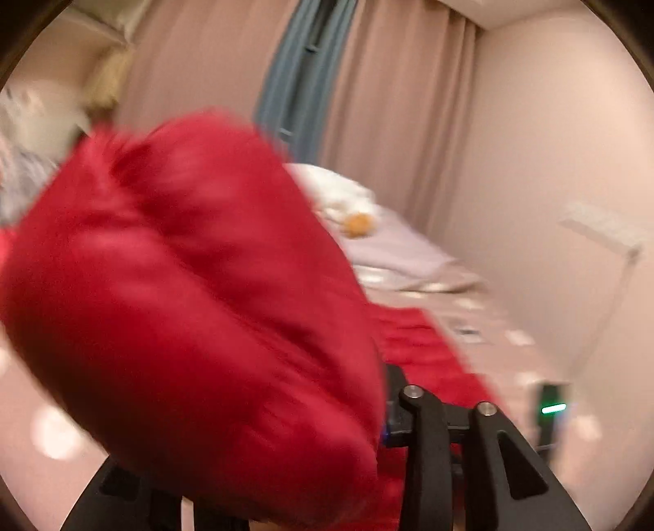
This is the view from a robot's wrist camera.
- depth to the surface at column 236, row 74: 40 inches.
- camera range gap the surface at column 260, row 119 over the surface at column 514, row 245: 7 inches.
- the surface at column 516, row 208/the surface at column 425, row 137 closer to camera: The surface at column 516, row 208.
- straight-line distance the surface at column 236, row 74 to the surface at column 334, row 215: 44 inches.
